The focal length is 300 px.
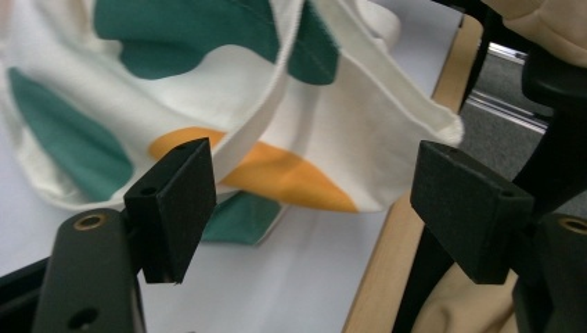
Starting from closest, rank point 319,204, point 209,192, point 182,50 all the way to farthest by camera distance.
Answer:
1. point 209,192
2. point 319,204
3. point 182,50

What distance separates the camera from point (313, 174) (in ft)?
0.583

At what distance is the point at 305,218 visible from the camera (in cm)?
22.3

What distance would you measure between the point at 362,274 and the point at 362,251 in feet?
0.050

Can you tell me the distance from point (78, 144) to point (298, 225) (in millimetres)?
157

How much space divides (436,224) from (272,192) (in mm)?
96

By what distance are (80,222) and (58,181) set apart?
172mm

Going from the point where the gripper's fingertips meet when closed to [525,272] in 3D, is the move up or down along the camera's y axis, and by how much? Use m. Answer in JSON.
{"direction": "down", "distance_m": 0.029}

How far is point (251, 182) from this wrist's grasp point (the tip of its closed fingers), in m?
0.069

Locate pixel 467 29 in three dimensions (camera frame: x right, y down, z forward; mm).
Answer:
(218, -171, 374)

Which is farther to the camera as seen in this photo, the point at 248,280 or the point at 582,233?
the point at 248,280

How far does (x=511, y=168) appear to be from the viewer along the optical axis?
3.310 feet

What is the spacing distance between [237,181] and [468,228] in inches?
4.66

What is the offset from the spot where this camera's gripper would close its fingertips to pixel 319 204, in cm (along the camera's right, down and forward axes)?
(1.0, 2.6, 6.5)

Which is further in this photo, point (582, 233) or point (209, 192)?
point (209, 192)

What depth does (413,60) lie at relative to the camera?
0.330 metres

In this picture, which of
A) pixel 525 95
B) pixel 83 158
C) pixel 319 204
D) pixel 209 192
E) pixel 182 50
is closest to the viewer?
pixel 209 192

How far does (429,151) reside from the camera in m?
0.098

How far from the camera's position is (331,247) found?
0.213m

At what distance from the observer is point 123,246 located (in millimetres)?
63

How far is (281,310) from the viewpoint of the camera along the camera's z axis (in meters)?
0.190

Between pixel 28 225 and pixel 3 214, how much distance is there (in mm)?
20

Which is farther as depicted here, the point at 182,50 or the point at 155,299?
the point at 182,50

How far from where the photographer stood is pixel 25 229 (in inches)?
7.91

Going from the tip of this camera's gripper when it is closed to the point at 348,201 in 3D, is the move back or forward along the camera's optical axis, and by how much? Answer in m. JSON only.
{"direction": "forward", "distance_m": 0.065}

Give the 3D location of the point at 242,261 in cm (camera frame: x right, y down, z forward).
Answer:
(-3.4, 6.4, 20.3)

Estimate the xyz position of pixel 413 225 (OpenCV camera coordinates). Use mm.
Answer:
(100, 49, 249)
